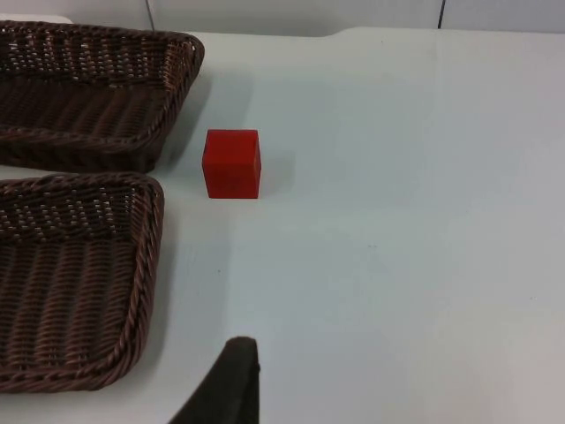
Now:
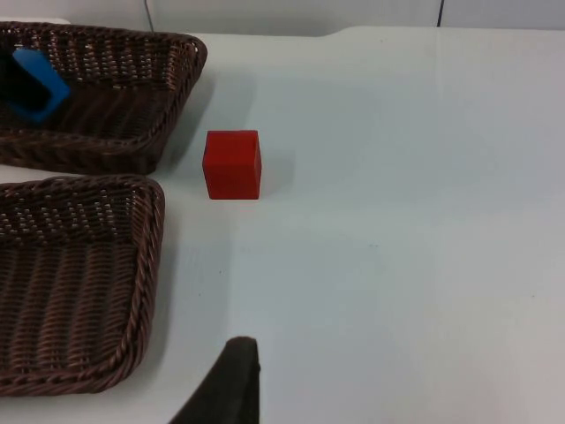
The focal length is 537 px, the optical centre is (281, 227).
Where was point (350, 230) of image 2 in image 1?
[348, 229]
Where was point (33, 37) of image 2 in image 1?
[28, 36]
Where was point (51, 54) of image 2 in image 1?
[46, 53]
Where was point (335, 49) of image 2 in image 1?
[333, 49]
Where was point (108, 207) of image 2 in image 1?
[107, 204]
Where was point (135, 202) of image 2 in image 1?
[134, 200]
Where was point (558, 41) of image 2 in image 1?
[555, 44]
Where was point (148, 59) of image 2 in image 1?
[145, 58]
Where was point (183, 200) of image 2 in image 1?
[181, 199]
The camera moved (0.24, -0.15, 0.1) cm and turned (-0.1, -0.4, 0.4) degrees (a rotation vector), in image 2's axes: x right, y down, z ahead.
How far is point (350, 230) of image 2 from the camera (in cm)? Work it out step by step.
Same point in image 1: (348, 229)
Lens distortion: small
With the camera's turn undone = (348, 229) rotated by (0.1, 0.4, -0.4) degrees = (352, 228)
Parallax in x = 352 - 350 = 2 px, too small to triangulate
Estimated depth: about 49.8 cm
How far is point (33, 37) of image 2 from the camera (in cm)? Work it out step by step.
Same point in image 1: (28, 36)
Lens distortion: small
With the camera's turn undone = (28, 36) rotated by (0.1, 0.4, -0.4) degrees = (31, 37)
Parallax in x = 31 - 33 = -2 px, too small to triangulate
Estimated depth: about 63.2 cm
